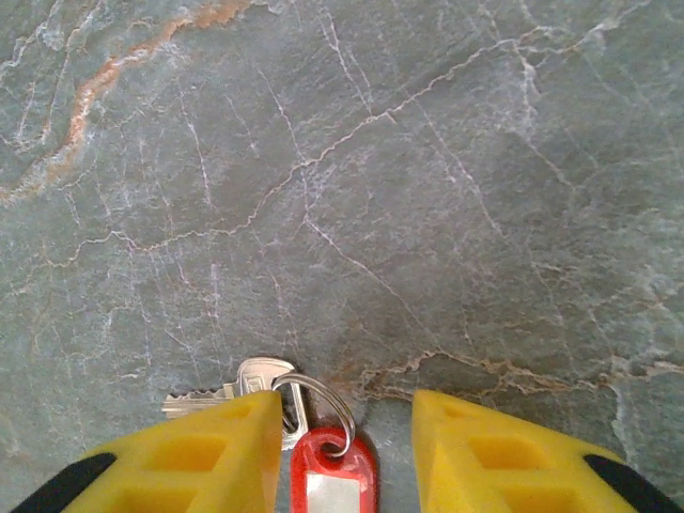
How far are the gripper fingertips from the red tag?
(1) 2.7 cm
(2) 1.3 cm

1

